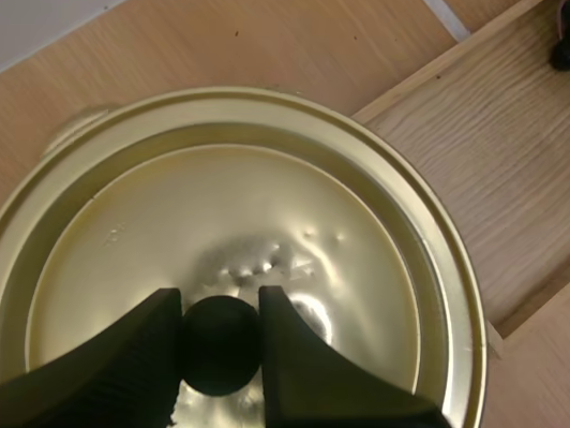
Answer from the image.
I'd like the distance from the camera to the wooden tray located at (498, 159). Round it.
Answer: approx. 11 in
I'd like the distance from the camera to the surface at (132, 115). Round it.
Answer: approx. 6 in
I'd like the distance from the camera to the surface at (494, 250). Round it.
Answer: approx. 10 in
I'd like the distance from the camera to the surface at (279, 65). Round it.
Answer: approx. 11 in
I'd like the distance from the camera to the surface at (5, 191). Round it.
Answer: approx. 9 in
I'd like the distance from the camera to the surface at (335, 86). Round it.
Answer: approx. 11 in
